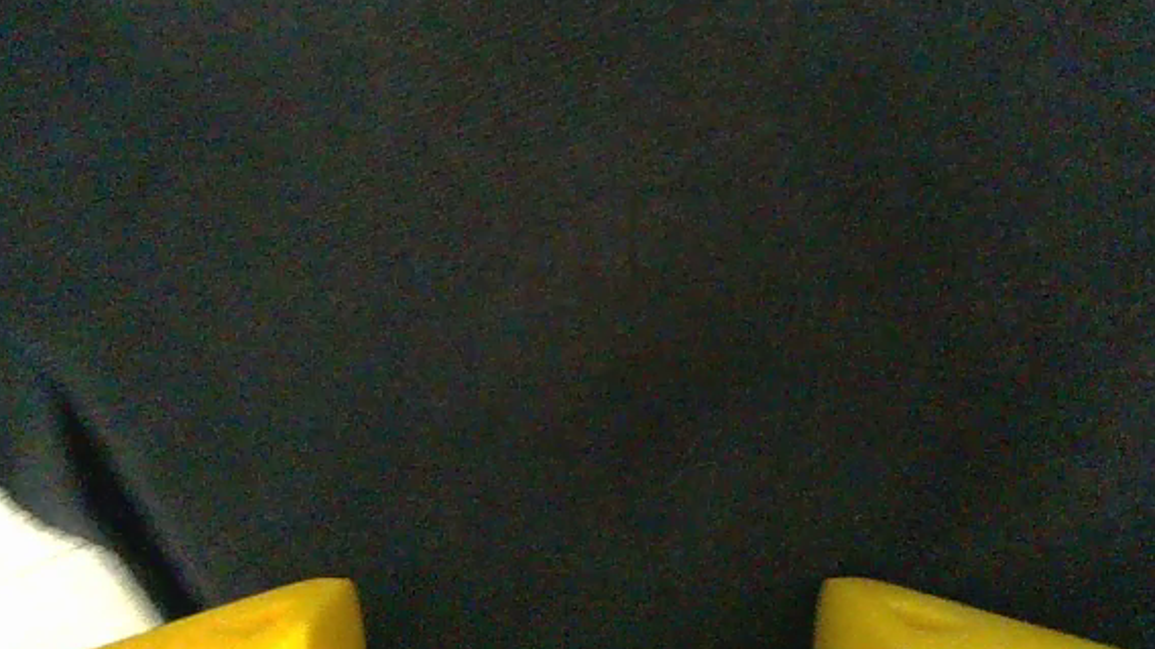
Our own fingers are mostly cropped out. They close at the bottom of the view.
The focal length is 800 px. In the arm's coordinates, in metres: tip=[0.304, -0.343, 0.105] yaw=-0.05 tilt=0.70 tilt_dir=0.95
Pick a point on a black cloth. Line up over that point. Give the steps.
Black cloth: at (586, 245)
Going straight down, the gripper lands at: (562, 607)
Gap right in the image ≈ 0.004 m
Gap up in the image ≈ 0.046 m
Image right, in the arm's axes = (cos(yaw), sin(yaw)) = (cos(-0.05), sin(-0.05)) = (0.999, -0.050)
Image up, in the arm's axes = (-sin(yaw), cos(yaw)) = (0.050, 0.999)
Move = gap right · image right + gap up · image up = 0.004 · (0.999, -0.050) + 0.046 · (0.050, 0.999) = (0.006, 0.046) m
Goal = tip + move = (0.304, -0.343) + (0.006, 0.046) = (0.310, -0.297) m
Length of the move = √(0.006² + 0.046²) = 0.046 m
Already lined up (within 0.02 m)? 0.046 ≥ 0.02, so no
